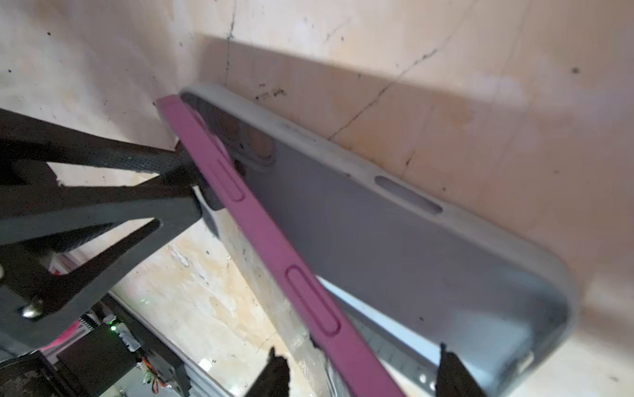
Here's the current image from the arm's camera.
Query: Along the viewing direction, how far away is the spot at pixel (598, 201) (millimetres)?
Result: 64 mm or so.
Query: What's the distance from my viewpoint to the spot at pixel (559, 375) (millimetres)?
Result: Roughly 89 mm.
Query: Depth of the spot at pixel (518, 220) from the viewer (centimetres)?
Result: Around 7.7 cm.
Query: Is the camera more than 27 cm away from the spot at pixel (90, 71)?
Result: no
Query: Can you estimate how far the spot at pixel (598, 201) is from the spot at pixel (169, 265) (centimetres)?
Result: That's roughly 26.5 cm.
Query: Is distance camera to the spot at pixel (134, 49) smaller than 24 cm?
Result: yes
